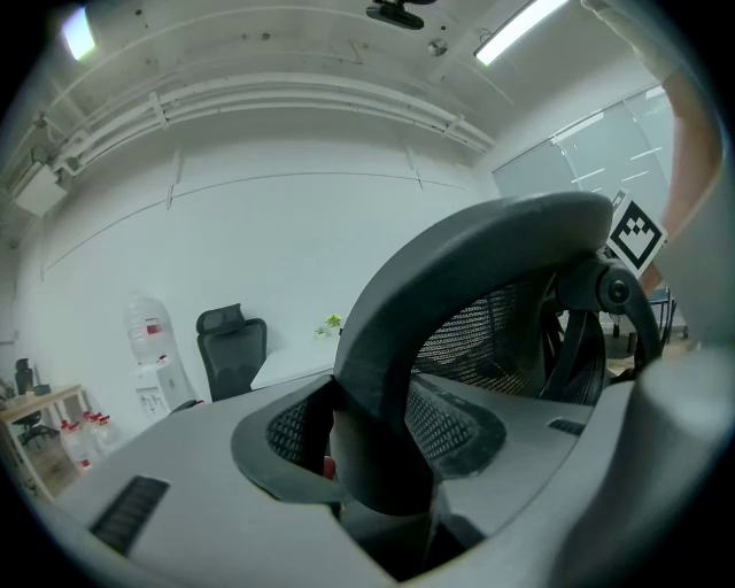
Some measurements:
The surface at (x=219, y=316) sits 0.97 m from the camera.
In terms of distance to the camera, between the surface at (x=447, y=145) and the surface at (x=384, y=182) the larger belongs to the surface at (x=447, y=145).
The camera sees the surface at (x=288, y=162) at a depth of 1.39 m.
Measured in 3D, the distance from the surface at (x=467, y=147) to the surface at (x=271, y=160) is 3.35 m.
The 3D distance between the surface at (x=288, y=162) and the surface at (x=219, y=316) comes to 1.51 m.
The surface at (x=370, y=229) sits 1.60 m from the camera.
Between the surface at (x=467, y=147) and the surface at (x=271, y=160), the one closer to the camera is the surface at (x=271, y=160).
